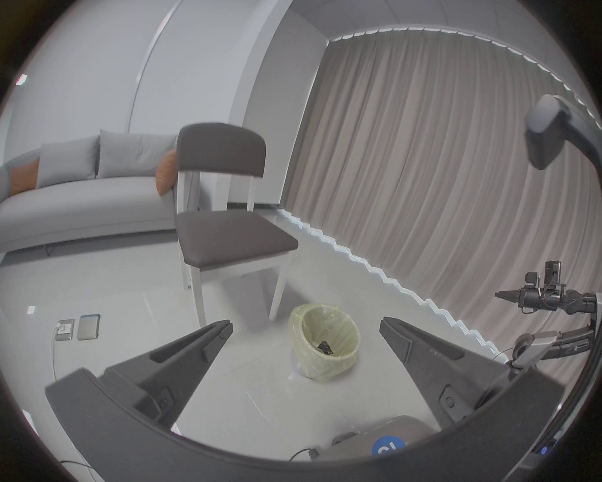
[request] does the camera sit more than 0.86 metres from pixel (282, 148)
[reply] Yes
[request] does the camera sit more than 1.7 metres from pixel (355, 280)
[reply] No
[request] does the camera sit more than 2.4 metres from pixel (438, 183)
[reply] No
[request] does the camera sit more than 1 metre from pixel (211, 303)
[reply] No
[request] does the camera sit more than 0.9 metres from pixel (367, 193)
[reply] Yes
